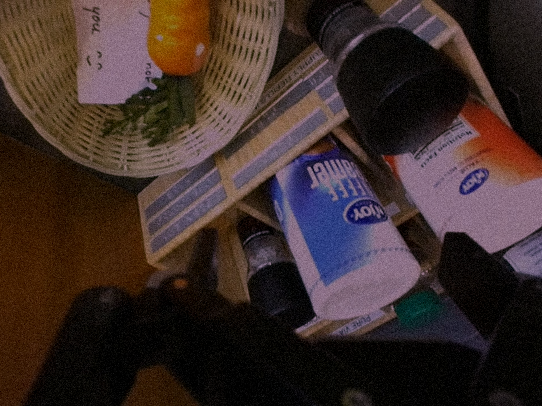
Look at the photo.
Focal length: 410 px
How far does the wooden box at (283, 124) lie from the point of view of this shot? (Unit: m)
0.328 m
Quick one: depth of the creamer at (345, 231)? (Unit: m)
0.278 m
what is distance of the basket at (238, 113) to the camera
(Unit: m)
0.312 m
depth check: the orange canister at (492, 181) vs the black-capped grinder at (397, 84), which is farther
the orange canister
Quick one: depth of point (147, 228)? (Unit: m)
0.379 m
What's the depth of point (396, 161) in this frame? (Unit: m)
0.296 m
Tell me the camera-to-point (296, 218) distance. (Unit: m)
0.301 m
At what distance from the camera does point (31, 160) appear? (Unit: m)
0.322 m
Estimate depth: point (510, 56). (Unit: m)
0.334 m
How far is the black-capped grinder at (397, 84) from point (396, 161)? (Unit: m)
0.096 m
